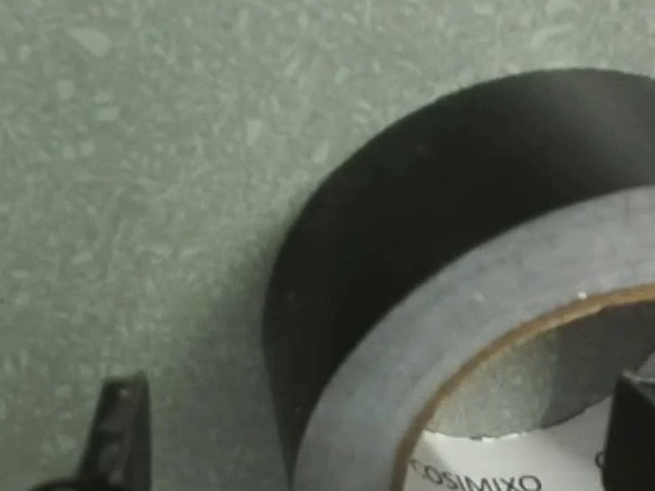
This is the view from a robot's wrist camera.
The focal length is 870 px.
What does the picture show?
A roll of dark tape lies on a speckled grey-green surface, with dark gripper tips at the lower edges of the view.

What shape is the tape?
The tape is a round ring with a hollow centre.

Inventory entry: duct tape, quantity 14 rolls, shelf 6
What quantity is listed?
14 rolls

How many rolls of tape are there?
One roll.

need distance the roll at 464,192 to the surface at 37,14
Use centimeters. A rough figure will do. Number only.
8

